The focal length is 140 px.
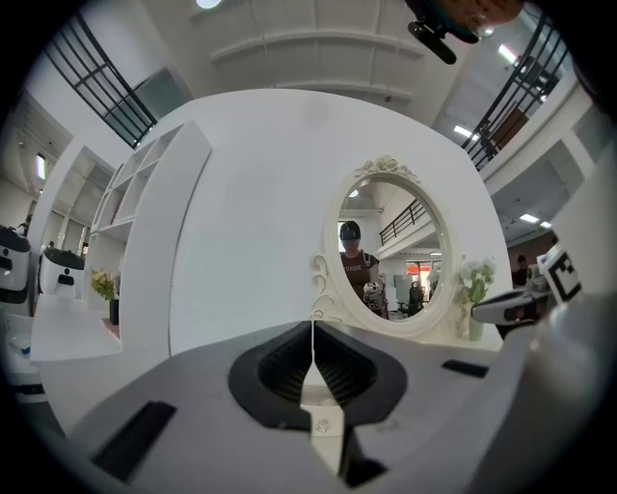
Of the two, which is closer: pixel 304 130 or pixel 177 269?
pixel 177 269

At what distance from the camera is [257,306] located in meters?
0.482

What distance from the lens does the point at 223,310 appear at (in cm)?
48.2

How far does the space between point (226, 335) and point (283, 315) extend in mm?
247

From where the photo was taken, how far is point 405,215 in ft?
1.794

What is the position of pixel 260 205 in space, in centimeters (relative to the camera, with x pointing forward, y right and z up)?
(59.3, -21.1, 17.8)

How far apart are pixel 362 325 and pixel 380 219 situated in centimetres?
40.8

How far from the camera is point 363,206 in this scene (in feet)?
1.824

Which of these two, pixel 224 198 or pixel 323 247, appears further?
pixel 224 198

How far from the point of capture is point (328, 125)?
0.718m

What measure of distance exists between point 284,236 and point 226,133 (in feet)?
3.146

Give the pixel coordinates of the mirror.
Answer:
(391, 245)

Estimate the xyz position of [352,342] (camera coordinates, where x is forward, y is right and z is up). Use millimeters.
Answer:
(72, 24, -53)

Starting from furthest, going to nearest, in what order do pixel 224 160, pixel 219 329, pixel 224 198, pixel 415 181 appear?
pixel 224 160
pixel 224 198
pixel 415 181
pixel 219 329

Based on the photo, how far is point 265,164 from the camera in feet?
2.166

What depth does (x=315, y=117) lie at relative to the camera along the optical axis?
75.6 centimetres

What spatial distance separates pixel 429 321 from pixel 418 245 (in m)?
0.295

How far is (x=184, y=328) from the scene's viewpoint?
46.1 cm
